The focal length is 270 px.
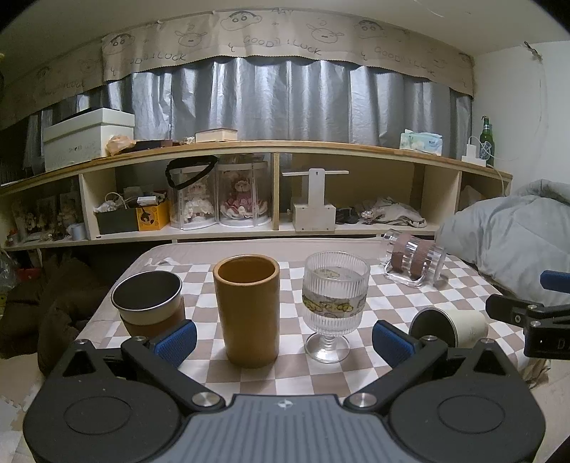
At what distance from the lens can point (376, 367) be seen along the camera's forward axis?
0.965 ft

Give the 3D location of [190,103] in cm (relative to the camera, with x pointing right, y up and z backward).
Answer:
(-39.5, 66.6, -93.9)

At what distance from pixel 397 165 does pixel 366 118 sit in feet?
0.814

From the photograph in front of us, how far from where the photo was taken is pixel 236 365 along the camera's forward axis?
30.2 centimetres

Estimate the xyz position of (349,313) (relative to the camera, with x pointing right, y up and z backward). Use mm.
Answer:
(68, -55, -268)

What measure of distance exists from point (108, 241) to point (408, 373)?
99.7 centimetres

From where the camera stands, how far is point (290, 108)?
0.970m

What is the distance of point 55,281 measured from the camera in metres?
0.642

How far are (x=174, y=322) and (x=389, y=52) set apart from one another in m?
1.291

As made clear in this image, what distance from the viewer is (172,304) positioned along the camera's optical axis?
0.254m

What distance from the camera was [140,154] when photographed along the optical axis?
69.4 centimetres

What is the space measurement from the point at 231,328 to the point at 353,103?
42.21 inches

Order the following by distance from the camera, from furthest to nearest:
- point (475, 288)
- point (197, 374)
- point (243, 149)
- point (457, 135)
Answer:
1. point (457, 135)
2. point (243, 149)
3. point (475, 288)
4. point (197, 374)

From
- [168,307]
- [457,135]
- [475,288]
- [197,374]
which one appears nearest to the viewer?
[168,307]

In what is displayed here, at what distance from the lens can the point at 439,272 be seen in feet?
1.543

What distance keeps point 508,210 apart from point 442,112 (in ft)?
2.240

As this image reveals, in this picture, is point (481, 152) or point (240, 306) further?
point (481, 152)

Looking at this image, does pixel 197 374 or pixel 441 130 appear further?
pixel 441 130

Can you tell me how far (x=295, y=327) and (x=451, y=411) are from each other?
1.079 ft

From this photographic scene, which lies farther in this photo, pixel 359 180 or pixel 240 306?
pixel 359 180

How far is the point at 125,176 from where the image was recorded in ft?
3.141

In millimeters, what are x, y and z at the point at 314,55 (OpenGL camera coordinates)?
(126, 844, -849)

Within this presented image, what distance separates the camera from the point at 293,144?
0.735 metres
